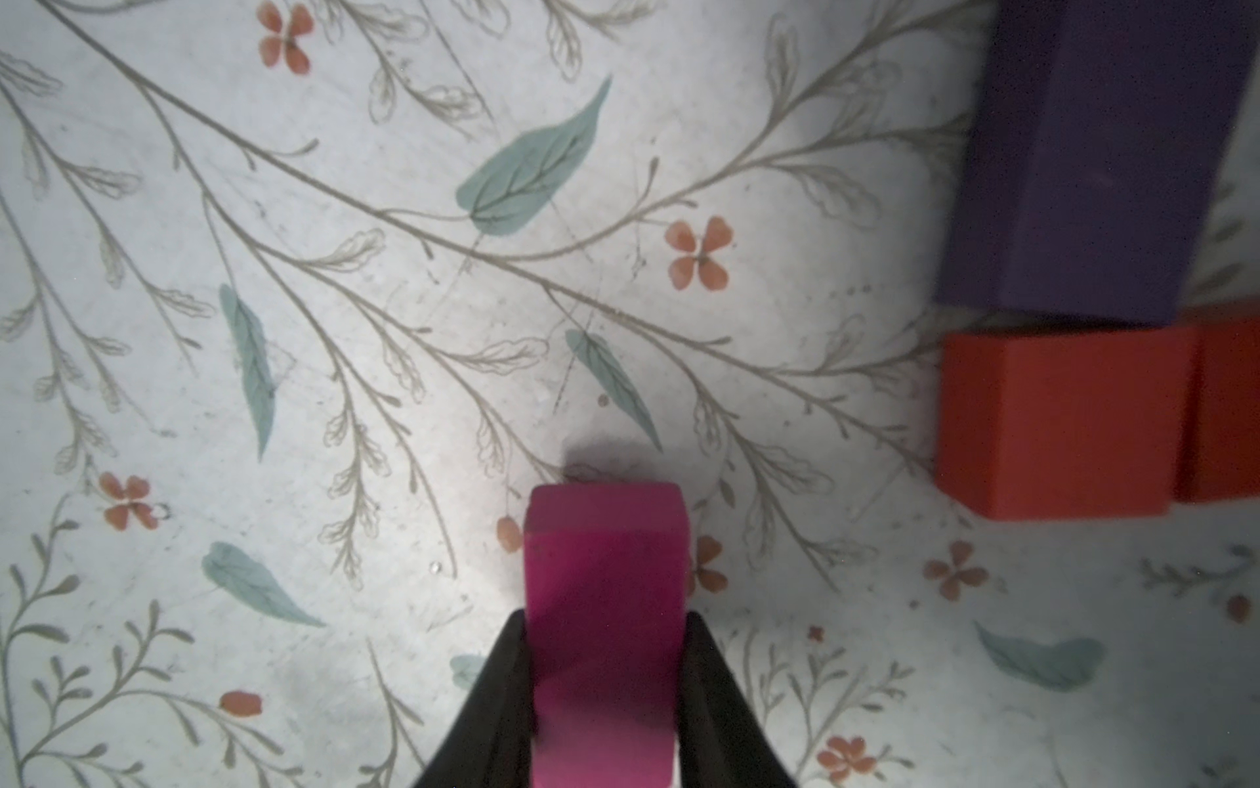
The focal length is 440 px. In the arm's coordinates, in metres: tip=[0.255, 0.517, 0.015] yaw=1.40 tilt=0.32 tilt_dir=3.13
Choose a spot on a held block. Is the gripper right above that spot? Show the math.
Held block: at (604, 615)
Where the gripper would land: (613, 637)
Offset right in the image ≈ -0.002 m
Offset up in the image ≈ 0.015 m
Image right, in the arm's axes = (cos(yaw), sin(yaw)) = (cos(1.40), sin(1.40)) = (0.170, 0.985)
Image up, in the arm's axes = (-sin(yaw), cos(yaw)) = (-0.985, 0.170)
Move = offset right × image right + offset up × image up = -0.002 × (0.170, 0.985) + 0.015 × (-0.985, 0.170) = (-0.015, 0.001) m
Target = tip + move = (0.255, 0.517) + (-0.015, 0.001) = (0.240, 0.518) m
Length of the move = √((-0.015)² + 0.001²) = 0.015 m
Lined up (within 0.02 m)? 0.015 < 0.02, so yes
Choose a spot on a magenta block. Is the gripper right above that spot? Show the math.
Magenta block: at (604, 567)
Where the gripper would land: (613, 637)
Offset right in the image ≈ -0.001 m
Offset up in the image ≈ 0.024 m
Image right, in the arm's axes = (cos(yaw), sin(yaw)) = (cos(1.40), sin(1.40)) = (0.170, 0.985)
Image up, in the arm's axes = (-sin(yaw), cos(yaw)) = (-0.985, 0.170)
Move = offset right × image right + offset up × image up = -0.001 × (0.170, 0.985) + 0.024 × (-0.985, 0.170) = (-0.024, 0.003) m
Target = tip + move = (0.255, 0.517) + (-0.024, 0.003) = (0.231, 0.520) m
Length of the move = √((-0.024)² + 0.003²) = 0.024 m
Lined up (within 0.02 m)? 0.024 ≥ 0.02, so no
